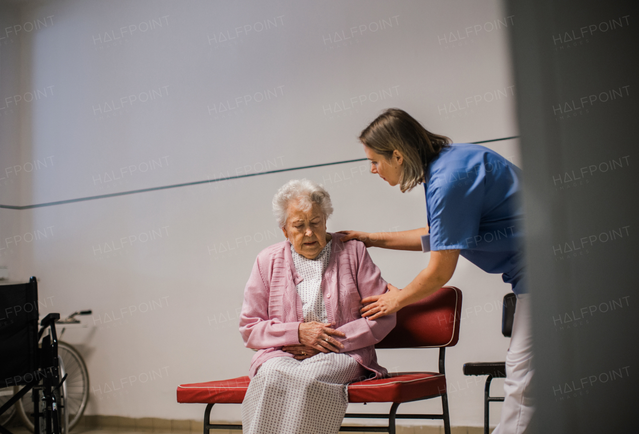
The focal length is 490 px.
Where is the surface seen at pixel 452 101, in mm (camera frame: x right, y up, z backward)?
(843, 731, -3100)

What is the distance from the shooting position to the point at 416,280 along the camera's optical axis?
176 centimetres

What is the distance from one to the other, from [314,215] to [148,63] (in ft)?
9.00

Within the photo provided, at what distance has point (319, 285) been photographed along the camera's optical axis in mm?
1995

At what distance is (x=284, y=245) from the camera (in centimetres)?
215

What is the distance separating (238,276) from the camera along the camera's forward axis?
3.54m

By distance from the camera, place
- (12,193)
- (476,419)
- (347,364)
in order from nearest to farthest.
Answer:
(347,364) < (476,419) < (12,193)

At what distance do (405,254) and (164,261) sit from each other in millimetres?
1867

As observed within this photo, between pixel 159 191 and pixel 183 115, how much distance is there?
0.63 metres

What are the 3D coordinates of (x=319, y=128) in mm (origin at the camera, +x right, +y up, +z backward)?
(2, 619, -3428)

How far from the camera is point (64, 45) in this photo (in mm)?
4383

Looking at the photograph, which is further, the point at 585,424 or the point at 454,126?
the point at 454,126

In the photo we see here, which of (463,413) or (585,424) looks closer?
(585,424)

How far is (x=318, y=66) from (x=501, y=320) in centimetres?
208

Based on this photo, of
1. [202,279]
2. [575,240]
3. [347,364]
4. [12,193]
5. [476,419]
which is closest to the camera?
[575,240]

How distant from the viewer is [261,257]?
2115mm

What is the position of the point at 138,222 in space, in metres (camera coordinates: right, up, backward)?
(-1.45, -0.04, -3.92)

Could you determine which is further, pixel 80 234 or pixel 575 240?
pixel 80 234

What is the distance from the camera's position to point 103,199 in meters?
4.07

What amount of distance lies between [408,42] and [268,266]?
1975 mm

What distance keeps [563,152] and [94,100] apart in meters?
4.59

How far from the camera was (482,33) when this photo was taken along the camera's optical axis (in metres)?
3.04

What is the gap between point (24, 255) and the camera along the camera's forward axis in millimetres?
4293
